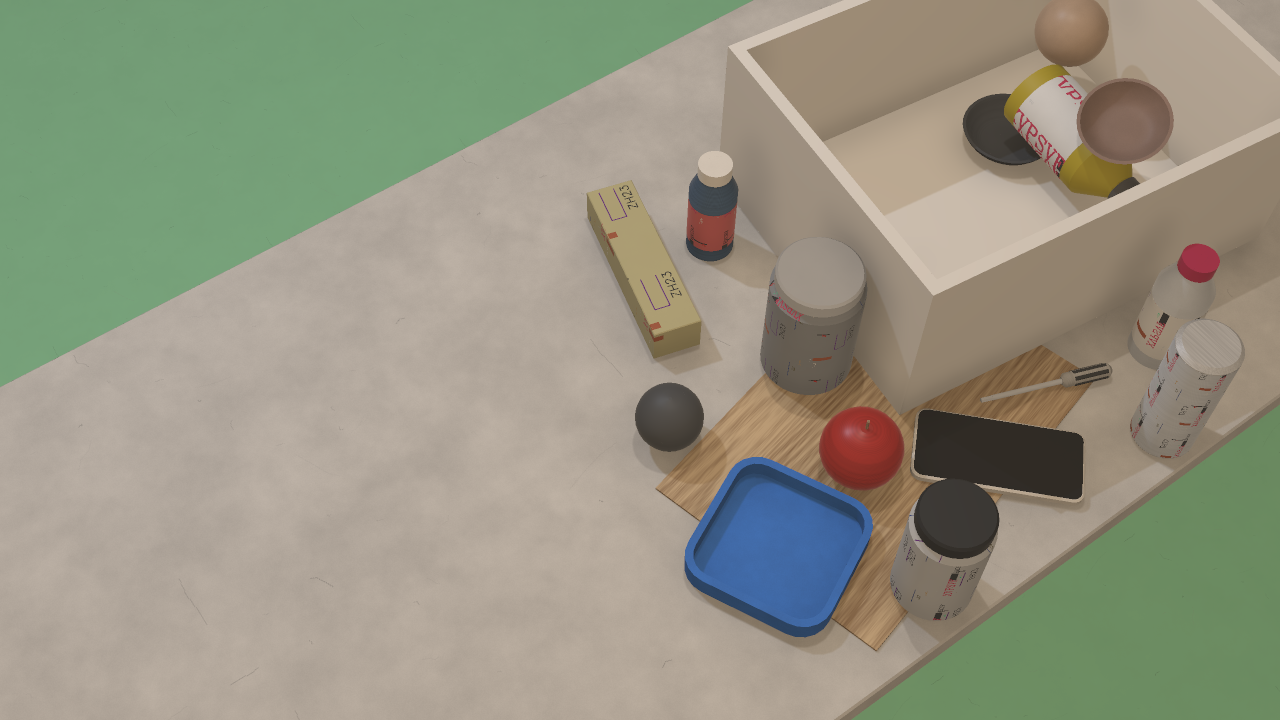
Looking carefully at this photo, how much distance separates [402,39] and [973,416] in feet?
4.91

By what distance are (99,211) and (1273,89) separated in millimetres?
1671

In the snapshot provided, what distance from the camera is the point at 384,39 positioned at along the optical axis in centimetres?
248.2

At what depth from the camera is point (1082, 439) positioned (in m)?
1.26

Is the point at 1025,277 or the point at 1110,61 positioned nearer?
the point at 1025,277

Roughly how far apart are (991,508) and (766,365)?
263mm

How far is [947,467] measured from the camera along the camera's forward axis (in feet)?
4.08

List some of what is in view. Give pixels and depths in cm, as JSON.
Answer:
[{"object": "tray", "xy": [778, 546], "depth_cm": 120.9}, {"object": "jar", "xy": [944, 549], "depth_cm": 108.2}]

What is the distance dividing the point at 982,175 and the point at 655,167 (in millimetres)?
308

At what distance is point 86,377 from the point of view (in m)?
1.30

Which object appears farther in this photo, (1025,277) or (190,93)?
(190,93)

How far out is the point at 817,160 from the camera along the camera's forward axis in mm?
1223

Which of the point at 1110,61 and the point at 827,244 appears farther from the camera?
the point at 1110,61

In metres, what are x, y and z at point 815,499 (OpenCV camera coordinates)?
(0.143, 0.113, 1.233)

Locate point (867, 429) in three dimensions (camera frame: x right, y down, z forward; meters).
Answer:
(0.180, 0.055, 1.200)

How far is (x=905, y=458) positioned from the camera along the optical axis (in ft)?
4.13

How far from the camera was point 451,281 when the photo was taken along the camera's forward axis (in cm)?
136.0

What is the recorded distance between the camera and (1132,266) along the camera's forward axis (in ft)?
4.25
